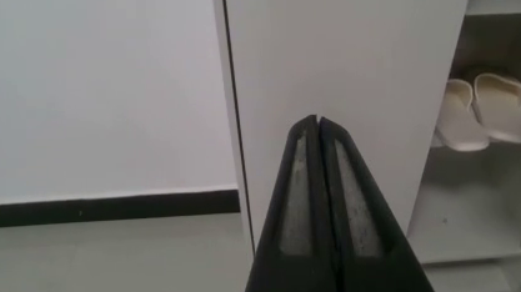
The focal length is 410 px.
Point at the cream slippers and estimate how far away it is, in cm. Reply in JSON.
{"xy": [489, 109], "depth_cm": 63.4}
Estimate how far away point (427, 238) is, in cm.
72.1
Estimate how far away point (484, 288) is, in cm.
77.4
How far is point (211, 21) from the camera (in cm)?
66.0
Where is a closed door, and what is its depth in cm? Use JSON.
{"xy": [336, 31], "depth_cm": 39.7}
